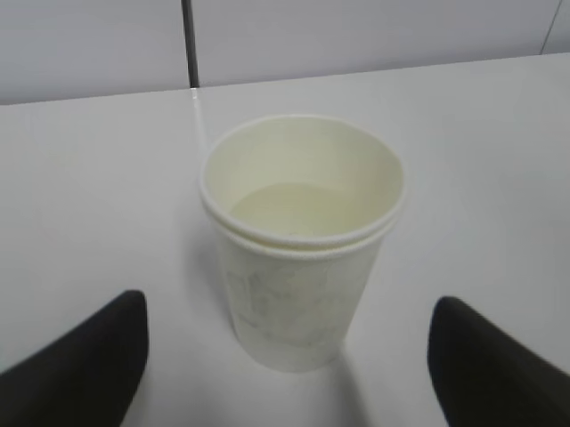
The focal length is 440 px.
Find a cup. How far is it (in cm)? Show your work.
Location: (304, 191)
Edges: (236, 333), (333, 119)
Size in the image = √((333 - 236)² + (333 - 119)²) = 235 px
True size ≈ 9.5 cm
Depth = focal length · true size / size in the image = 440 · 9.5 / 235 = 17.8 cm
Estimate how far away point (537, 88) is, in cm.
40.6
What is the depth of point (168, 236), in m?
0.24
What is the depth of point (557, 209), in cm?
26.9
